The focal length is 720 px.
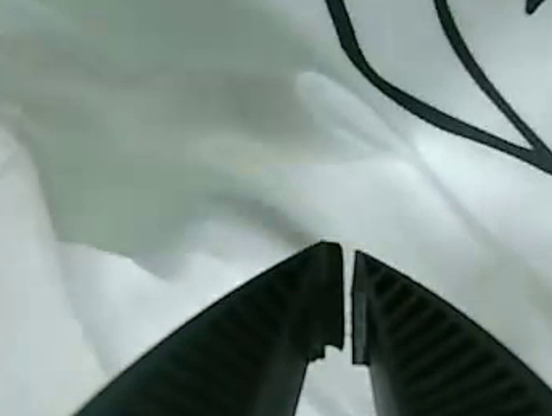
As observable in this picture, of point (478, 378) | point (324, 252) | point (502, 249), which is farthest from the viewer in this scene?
point (502, 249)

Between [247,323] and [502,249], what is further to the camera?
[502,249]

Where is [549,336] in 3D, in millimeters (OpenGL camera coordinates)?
(65, -31, -169)

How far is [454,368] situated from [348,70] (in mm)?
68

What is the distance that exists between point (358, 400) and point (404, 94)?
7.7 cm

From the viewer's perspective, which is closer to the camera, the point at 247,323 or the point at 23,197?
the point at 247,323

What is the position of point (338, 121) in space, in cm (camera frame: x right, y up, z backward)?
(1.3, 1.8, -14.7)

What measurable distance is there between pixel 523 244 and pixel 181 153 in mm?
78

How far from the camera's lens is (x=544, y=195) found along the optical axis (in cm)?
15.5

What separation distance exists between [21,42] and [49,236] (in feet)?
0.137

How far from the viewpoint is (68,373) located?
17.9 cm

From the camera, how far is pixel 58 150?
155 millimetres

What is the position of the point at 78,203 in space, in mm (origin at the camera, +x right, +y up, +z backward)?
(-41, 1, -160)

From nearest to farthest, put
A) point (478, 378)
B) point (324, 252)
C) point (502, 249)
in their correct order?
point (478, 378) < point (324, 252) < point (502, 249)

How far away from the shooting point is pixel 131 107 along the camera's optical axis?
150mm

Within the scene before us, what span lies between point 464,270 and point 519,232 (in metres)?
0.015

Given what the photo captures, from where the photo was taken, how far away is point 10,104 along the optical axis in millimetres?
151

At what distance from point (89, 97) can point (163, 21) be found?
0.021m

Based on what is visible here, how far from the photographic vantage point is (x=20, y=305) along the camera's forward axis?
172 mm

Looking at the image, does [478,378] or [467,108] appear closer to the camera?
[478,378]

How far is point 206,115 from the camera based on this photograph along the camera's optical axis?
0.149 metres

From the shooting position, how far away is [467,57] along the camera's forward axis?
143 millimetres

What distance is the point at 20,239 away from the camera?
16.5 centimetres
